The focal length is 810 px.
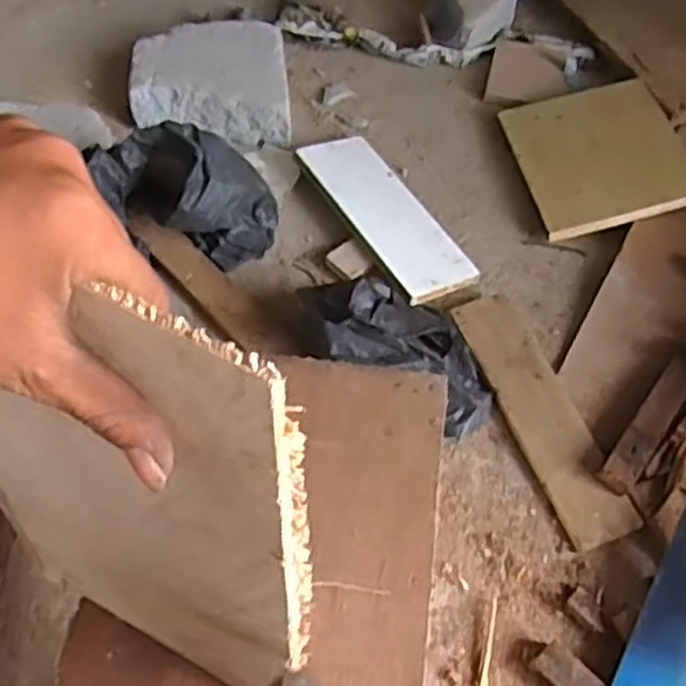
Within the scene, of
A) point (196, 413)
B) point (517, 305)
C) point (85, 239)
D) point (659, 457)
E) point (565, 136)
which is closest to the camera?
point (85, 239)

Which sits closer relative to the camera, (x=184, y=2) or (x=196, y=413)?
(x=196, y=413)

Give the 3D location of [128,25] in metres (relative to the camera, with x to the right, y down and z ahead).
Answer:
(-0.333, -0.493, 1.246)

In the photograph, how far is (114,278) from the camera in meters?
0.237

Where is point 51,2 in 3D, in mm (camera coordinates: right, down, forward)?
(-443, -516, 1220)

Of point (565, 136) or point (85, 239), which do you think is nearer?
point (85, 239)

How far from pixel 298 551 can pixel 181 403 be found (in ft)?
0.294

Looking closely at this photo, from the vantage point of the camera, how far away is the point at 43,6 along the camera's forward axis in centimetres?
121.5

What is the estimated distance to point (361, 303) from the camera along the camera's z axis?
819mm

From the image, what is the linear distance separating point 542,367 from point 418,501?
36.1 centimetres

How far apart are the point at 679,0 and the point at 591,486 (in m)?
0.878

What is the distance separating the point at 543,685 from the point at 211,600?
432 mm

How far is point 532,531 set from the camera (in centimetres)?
78.6

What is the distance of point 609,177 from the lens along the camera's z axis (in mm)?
994

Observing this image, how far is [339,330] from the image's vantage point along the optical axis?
80.7 cm

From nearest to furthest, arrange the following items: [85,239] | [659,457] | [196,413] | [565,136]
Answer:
[85,239] < [196,413] < [659,457] < [565,136]

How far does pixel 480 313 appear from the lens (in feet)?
2.961

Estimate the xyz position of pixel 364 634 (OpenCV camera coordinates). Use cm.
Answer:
(1.3, 18.3, 51.0)

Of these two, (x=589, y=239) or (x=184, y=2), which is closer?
(x=589, y=239)

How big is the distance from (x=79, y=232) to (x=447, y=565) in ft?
1.995

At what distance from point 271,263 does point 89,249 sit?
0.718 metres

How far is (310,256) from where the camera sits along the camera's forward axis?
0.956m

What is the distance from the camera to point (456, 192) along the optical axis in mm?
1020
